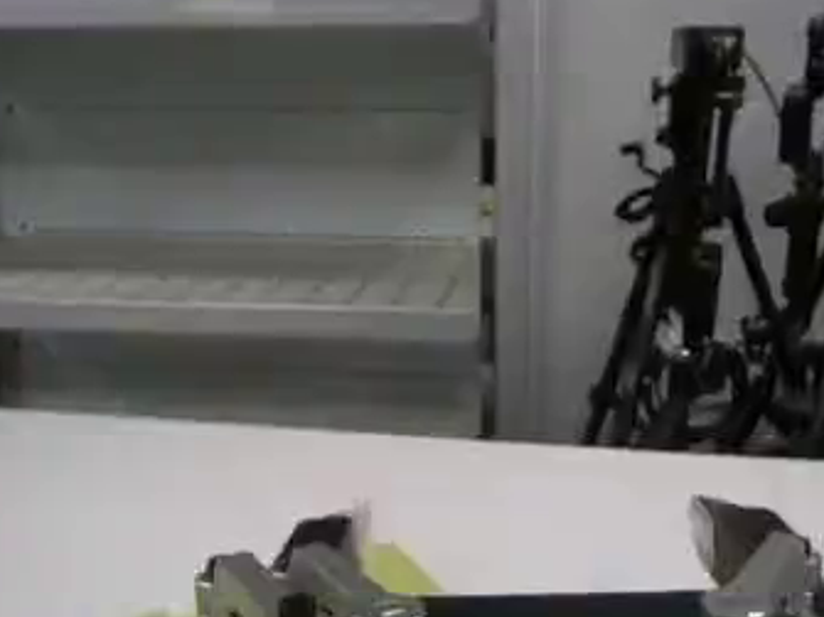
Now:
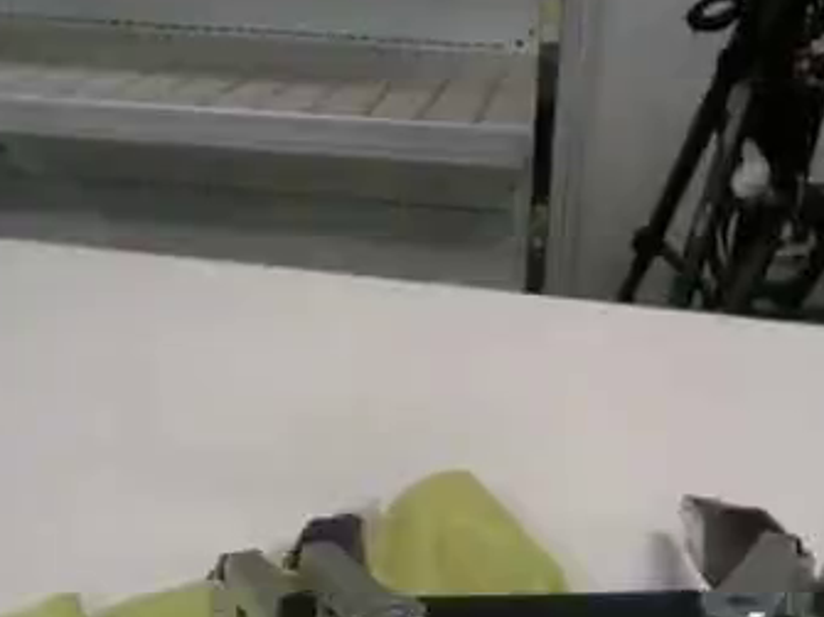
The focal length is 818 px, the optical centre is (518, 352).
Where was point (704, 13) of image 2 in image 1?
[630, 207]
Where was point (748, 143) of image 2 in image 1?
[672, 311]
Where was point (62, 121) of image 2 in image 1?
[98, 319]
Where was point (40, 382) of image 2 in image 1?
[115, 506]
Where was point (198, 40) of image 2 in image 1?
[209, 245]
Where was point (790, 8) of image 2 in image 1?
[687, 205]
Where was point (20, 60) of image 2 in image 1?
[62, 268]
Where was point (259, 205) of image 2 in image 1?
[258, 379]
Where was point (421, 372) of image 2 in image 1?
[366, 491]
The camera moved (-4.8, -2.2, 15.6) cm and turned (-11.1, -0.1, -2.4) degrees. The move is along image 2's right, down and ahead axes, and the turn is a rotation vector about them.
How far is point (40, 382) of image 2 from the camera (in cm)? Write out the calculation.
Match in image 1: (115, 506)
Lens distortion: small
Corrected for the turn = (115, 506) rotated by (11.1, 0.1, 2.4) degrees = (120, 329)
Shift in x = 120 - 40 = 80 px
Pixels from centre = 120 - 518 = -398 px
Depth = (focal length · move right - pixels from centre · move ahead) / shift = (818 · (-4.8) - (-398) · 15.6) / 80 = (-3926.4 - (-6208.8)) / 80 = 2282.4 / 80 = 28.5 cm
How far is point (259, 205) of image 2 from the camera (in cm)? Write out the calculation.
Match in image 1: (258, 379)
Lens distortion: small
Corrected for the turn = (258, 379) rotated by (11.1, 0.1, 2.4) degrees = (258, 208)
Shift in y = 208 - 205 = 3 px, too small to triangulate
Depth by eye ≈ 124.4 cm
